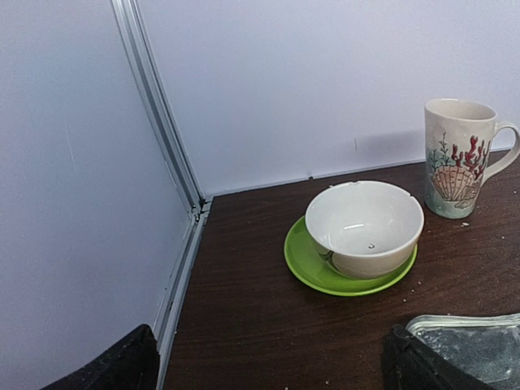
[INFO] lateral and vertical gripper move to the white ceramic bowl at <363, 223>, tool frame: right 4.3 inches; down 2.3 inches
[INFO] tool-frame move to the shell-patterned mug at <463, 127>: right 8.1 inches; up 2.5 inches; forward 7.2 inches
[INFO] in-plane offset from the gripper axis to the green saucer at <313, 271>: right 1.8 inches; down 3.7 inches
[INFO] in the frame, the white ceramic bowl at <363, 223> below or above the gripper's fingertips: above
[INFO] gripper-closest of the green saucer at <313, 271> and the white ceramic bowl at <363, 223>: the green saucer
